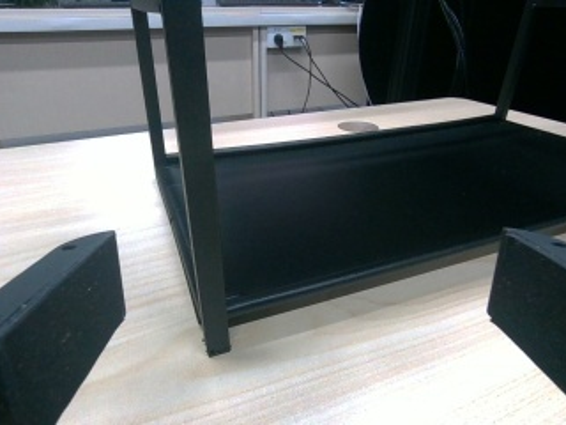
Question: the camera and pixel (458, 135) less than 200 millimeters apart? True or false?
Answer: False.

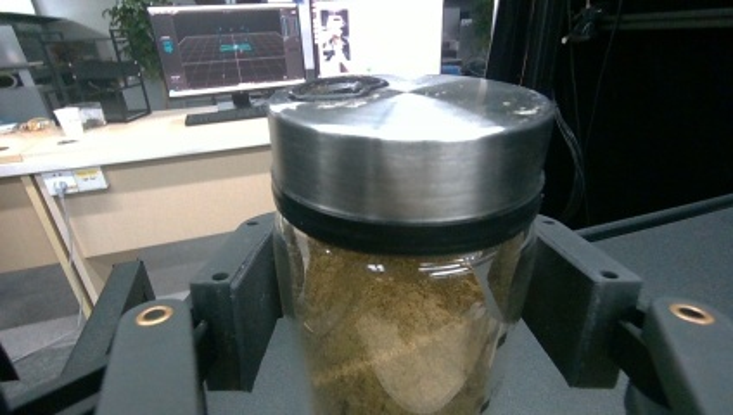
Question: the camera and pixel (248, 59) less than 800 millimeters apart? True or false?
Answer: False.

